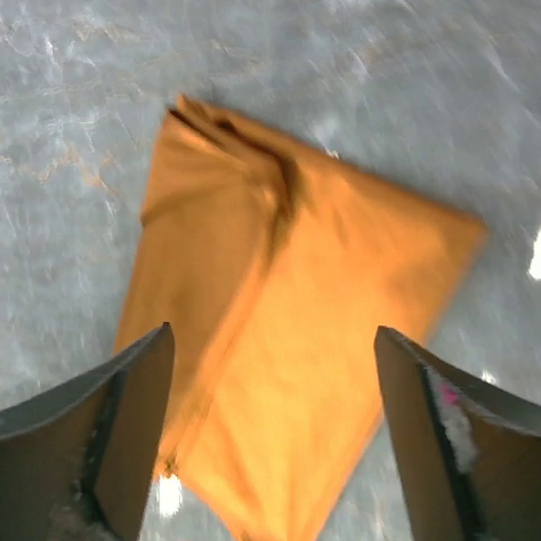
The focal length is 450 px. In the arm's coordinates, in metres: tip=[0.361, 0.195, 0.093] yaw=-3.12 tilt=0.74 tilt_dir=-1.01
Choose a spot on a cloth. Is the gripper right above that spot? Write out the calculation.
Cloth: at (277, 251)
Where the gripper would land: (344, 282)
Gap right in the image ≈ -0.034 m
Gap up in the image ≈ 0.014 m
Image right, in the arm's axes = (cos(yaw), sin(yaw)) = (cos(-3.12), sin(-3.12)) = (-1.000, -0.022)
Image up, in the arm's axes = (-sin(yaw), cos(yaw)) = (0.022, -1.000)
Move = gap right × image right + gap up × image up = -0.034 × (-1.000, -0.022) + 0.014 × (0.022, -1.000) = (0.034, -0.013) m
Target = tip + move = (0.361, 0.195) + (0.034, -0.013) = (0.395, 0.182) m
Length of the move = √(0.034² + (-0.013)²) = 0.036 m
Lined up (within 0.02 m)? 0.036 ≥ 0.02, so no
